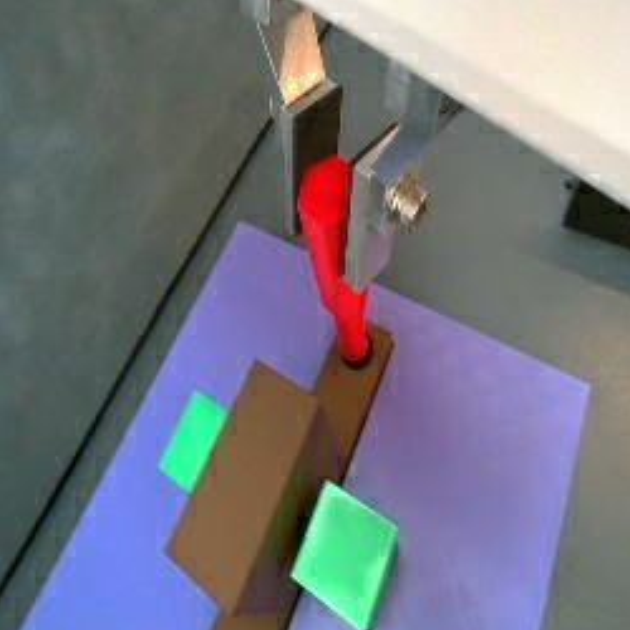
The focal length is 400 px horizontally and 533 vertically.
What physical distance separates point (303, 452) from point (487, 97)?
106 millimetres

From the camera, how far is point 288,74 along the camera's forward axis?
132 millimetres

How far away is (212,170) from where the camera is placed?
36.5 cm

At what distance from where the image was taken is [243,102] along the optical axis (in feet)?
1.252

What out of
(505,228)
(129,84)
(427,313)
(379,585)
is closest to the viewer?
(379,585)

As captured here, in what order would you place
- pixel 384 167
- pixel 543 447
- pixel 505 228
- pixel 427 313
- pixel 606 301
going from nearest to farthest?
pixel 384 167
pixel 543 447
pixel 427 313
pixel 606 301
pixel 505 228

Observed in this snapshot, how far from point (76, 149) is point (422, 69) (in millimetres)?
319

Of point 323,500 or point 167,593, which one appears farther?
point 167,593

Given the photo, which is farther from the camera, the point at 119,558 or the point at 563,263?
the point at 563,263

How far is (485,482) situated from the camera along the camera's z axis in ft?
0.640

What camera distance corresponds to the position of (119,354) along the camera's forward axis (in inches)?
12.56

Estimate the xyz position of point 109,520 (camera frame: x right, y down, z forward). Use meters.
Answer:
(-0.119, 0.089, 0.225)

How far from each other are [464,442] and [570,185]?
20.6cm

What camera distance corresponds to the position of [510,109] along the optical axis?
0.064 meters

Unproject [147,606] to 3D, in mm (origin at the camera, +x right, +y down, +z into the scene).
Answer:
(-88, 115, 204)

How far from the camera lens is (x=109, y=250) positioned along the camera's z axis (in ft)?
1.042

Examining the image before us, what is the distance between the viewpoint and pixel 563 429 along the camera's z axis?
197mm

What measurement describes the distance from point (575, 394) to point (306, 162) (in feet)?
0.540

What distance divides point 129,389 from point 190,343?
0.322 ft

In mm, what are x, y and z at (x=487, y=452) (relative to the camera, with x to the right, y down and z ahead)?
(87, 52, 200)

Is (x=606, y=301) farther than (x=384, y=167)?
Yes

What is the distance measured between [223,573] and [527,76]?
129 millimetres

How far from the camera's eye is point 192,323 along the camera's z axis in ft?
0.865
